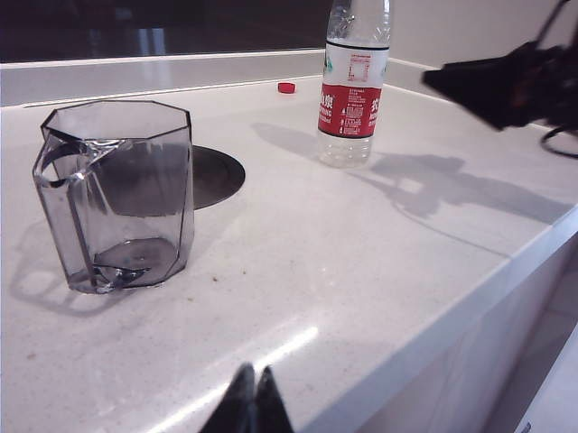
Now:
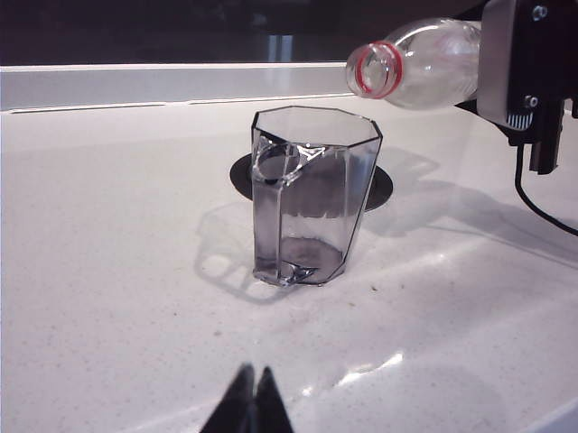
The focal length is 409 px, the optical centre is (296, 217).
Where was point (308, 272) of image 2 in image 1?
[136, 274]
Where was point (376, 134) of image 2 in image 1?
[184, 124]
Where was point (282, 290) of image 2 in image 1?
[113, 297]
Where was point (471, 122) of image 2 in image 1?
hidden
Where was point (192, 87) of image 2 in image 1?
[26, 89]
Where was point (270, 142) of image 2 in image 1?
[60, 140]
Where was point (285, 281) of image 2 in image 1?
[107, 288]
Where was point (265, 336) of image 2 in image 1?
[88, 349]
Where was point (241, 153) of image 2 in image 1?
hidden
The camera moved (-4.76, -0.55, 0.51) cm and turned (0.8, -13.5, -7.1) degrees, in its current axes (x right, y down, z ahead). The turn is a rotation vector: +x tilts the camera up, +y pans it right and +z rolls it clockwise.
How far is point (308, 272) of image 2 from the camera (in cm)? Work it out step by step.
Match in image 1: (136, 274)
Lens distortion: small
Without the rotation = (136, 274) rotated by (-0.8, 13.5, 7.1) degrees = (233, 263)
Shift in x = 233 − 308 = -75 px
Pixels from centre = 233 − 296 = -63 px
Depth = (focal length × move right − pixels from centre × move ahead) / shift = (409 × (-4.76) − (-63) × 0.51) / (-75) = (-1946.84 − (-32.13)) / (-75) = -1914.71 / (-75) = 25.5 cm
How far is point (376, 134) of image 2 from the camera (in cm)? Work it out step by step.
Match in image 1: (184, 124)
Lens distortion: small
Without the rotation = (184, 124) rotated by (-0.8, 13.5, 7.1) degrees = (294, 126)
Shift in x = 294 − 376 = -82 px
Pixels from centre = 294 − 296 = -2 px
Depth = (focal length × move right − pixels from centre × move ahead) / shift = (409 × (-4.76) − (-2) × 0.51) / (-82) = (-1946.84 − (-1.02)) / (-82) = -1945.82 / (-82) = 23.7 cm
